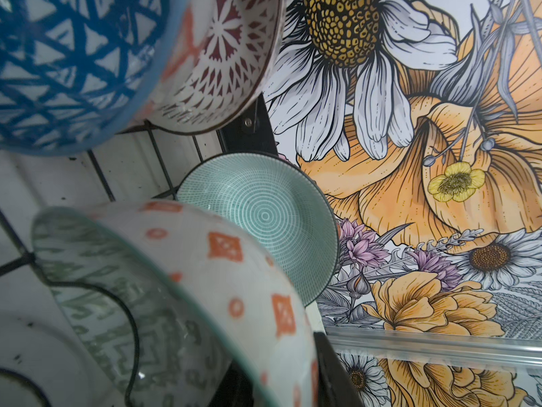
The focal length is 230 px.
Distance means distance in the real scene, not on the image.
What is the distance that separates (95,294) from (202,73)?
0.135 m

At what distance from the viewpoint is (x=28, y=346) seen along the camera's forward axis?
92 millimetres

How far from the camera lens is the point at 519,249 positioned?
31.9 cm

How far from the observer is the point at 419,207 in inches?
13.34

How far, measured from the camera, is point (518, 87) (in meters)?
0.243

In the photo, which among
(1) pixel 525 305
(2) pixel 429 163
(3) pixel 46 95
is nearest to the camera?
(3) pixel 46 95

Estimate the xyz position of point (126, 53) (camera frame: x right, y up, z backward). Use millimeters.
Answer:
(-60, 59, -103)

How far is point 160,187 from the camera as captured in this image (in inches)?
5.70

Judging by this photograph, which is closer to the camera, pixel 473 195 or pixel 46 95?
pixel 46 95

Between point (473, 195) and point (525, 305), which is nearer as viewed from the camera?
point (473, 195)

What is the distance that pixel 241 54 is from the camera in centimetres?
14.6

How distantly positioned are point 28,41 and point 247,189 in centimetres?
11.2

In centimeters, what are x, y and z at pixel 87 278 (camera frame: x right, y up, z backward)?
(-7.8, -3.0, -10.1)

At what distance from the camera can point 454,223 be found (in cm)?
33.2

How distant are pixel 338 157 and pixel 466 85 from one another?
0.165 metres

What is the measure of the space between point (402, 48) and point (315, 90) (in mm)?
107

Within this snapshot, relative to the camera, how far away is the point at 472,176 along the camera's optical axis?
29.6 cm

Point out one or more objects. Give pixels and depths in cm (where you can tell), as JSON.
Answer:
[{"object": "mint bowl", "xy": [265, 218], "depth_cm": 17.2}, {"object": "orange-diamond bowl", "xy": [213, 281]}, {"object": "red-patterned bowl", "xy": [219, 60], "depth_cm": 15.7}]
